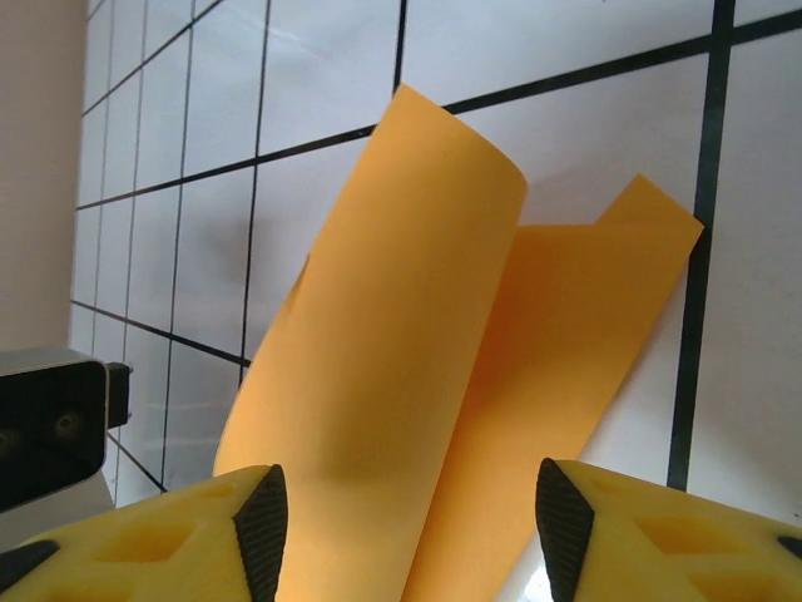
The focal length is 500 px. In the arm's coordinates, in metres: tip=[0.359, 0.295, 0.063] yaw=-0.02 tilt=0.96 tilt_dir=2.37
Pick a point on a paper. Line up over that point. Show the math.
Paper: at (549, 356)
Where the gripper would land: (543, 456)
Offset right in the picture: about 0.003 m
Offset up in the picture: about 0.025 m
Picture right, in the arm's axes = (cos(yaw), sin(yaw)) = (cos(-0.02), sin(-0.02)) = (1.000, -0.020)
Picture up, in the arm's axes = (-sin(yaw), cos(yaw)) = (0.020, 1.000)
Move = offset right * picture right + offset up * picture up = 0.003 * (1.000, -0.020) + 0.025 * (0.020, 1.000) = (0.004, 0.025) m
Target = tip + move = (0.359, 0.295) + (0.004, 0.025) = (0.363, 0.320) m
Distance to move = sqrt(0.004^2 + 0.025^2) = 0.025 m
Lined up before the move (within 0.02 m)? 0.025 >= 0.02, so no
